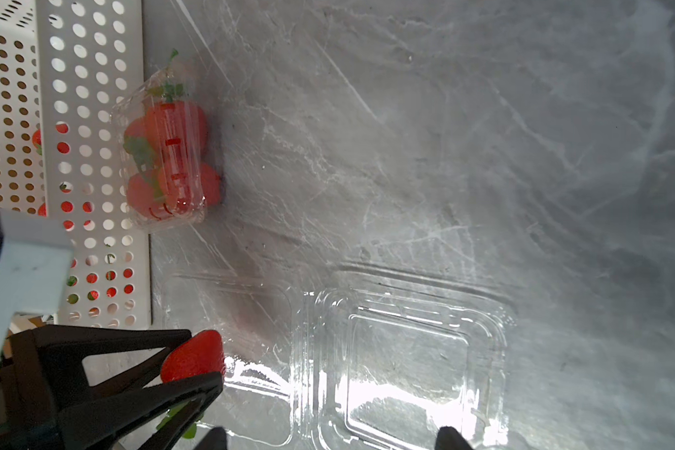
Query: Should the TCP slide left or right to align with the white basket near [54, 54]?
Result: left
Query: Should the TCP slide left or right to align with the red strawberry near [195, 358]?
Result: left
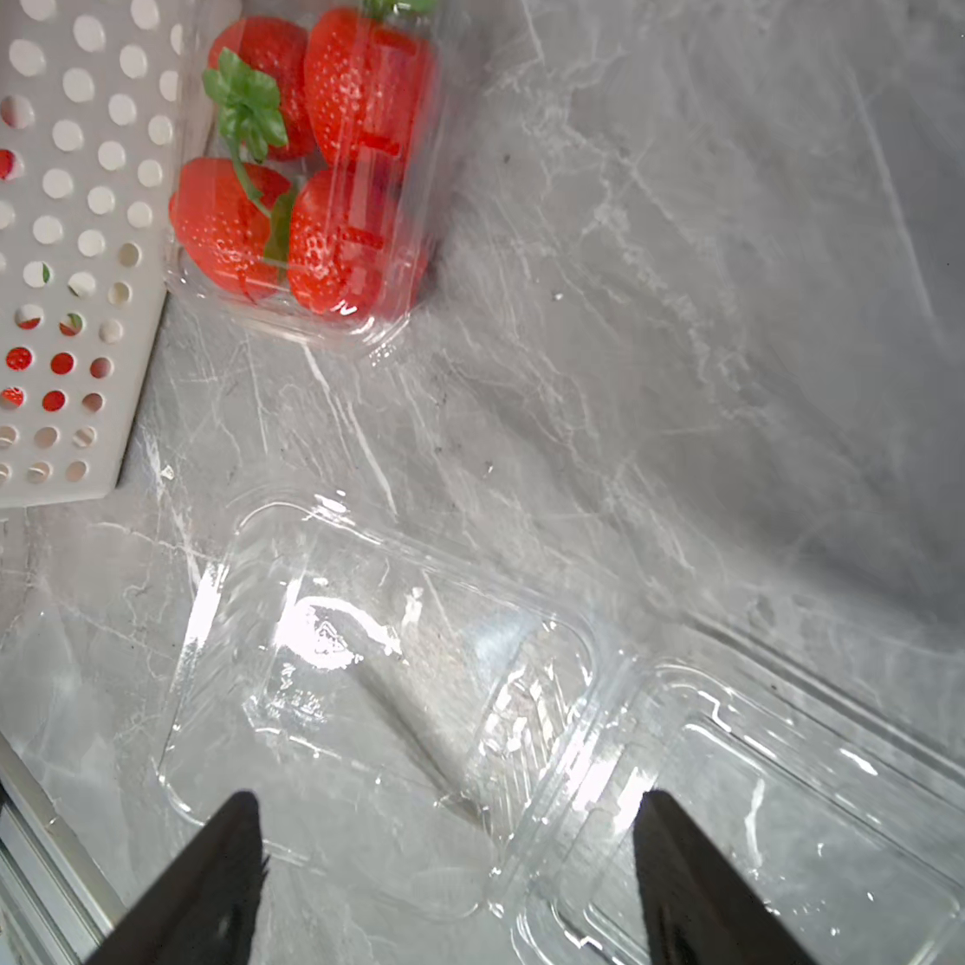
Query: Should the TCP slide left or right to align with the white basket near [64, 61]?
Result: left
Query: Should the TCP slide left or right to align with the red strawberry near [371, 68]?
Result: left
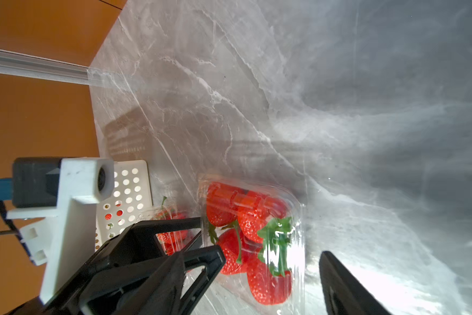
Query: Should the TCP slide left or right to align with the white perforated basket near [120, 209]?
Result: left
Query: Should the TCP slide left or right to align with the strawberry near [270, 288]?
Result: right
